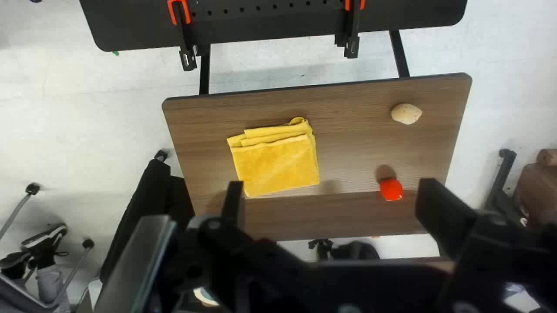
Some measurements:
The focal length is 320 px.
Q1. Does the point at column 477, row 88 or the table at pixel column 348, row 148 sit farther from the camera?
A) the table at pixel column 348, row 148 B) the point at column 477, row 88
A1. B) the point at column 477, row 88

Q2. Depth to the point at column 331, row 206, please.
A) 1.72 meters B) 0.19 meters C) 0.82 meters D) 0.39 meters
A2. C) 0.82 meters

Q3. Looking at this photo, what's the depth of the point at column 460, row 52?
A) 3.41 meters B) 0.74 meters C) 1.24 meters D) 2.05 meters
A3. C) 1.24 meters

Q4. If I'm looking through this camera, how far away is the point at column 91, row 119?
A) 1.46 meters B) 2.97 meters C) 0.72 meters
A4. A) 1.46 meters

